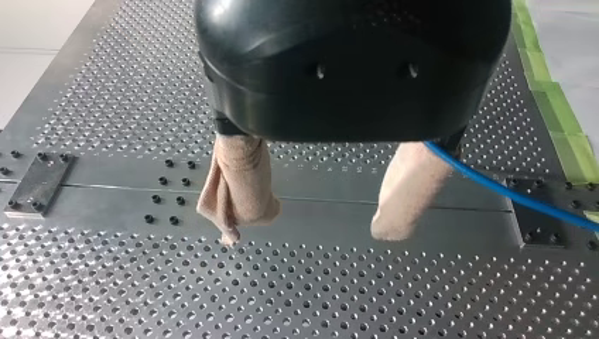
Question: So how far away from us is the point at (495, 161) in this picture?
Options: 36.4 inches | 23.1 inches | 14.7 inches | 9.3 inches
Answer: 23.1 inches

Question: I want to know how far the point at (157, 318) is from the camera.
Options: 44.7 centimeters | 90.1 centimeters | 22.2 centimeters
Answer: 44.7 centimeters

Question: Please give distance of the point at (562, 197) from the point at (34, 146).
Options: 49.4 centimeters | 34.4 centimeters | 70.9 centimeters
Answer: 70.9 centimeters

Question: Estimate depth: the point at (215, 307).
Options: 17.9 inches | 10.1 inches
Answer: 17.9 inches

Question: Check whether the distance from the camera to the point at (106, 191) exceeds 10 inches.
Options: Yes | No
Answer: Yes

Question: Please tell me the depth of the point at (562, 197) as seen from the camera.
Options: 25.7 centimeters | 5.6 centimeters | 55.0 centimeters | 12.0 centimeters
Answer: 55.0 centimeters

